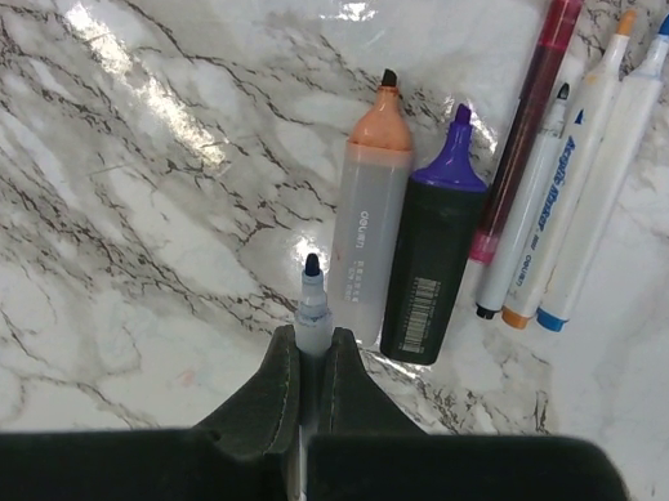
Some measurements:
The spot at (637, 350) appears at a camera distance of twenty centimetres.
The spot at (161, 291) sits twenty-two centimetres from the camera.
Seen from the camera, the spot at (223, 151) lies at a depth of twenty centimetres.
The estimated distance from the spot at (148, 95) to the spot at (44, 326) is twelve centimetres.
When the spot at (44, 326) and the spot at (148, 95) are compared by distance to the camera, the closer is the spot at (148, 95).
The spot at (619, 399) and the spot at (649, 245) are seven centimetres apart.
